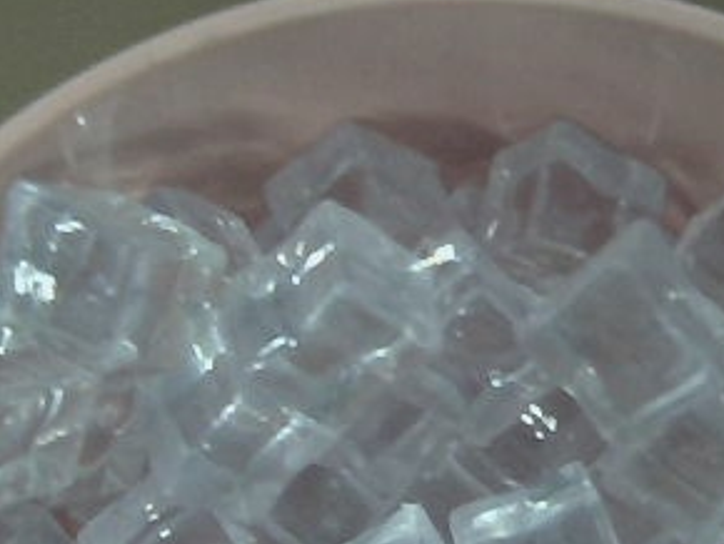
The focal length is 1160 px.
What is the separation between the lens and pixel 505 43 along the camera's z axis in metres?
0.17

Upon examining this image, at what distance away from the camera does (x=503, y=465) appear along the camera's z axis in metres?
0.18

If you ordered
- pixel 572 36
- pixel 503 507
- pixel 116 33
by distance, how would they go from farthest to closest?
1. pixel 116 33
2. pixel 503 507
3. pixel 572 36

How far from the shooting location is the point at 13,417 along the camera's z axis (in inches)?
6.89

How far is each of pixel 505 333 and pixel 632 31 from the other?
50 millimetres

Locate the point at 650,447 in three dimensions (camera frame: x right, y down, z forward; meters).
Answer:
(0.045, 0.028, 0.179)

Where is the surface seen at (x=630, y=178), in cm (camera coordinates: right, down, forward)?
(4.3, -1.5, 18.2)

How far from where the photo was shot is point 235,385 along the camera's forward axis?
18.3 centimetres

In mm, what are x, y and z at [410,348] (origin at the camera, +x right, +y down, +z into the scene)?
(8, 12, 181)

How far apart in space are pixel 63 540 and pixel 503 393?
0.07 meters

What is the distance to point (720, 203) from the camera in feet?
0.58

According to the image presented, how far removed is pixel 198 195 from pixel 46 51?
0.267ft

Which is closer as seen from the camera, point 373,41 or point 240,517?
point 373,41

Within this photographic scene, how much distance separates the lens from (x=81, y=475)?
7.25 inches

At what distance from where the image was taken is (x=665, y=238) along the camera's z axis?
0.589ft

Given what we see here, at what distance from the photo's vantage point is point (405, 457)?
0.611 ft

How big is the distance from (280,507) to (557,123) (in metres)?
0.08

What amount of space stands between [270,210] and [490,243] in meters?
0.04

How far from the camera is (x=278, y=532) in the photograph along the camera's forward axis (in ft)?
0.62

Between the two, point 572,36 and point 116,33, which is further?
point 116,33

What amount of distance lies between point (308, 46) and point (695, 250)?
0.220 feet

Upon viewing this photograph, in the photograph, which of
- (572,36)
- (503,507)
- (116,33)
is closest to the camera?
(572,36)

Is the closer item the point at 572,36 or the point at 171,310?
the point at 572,36
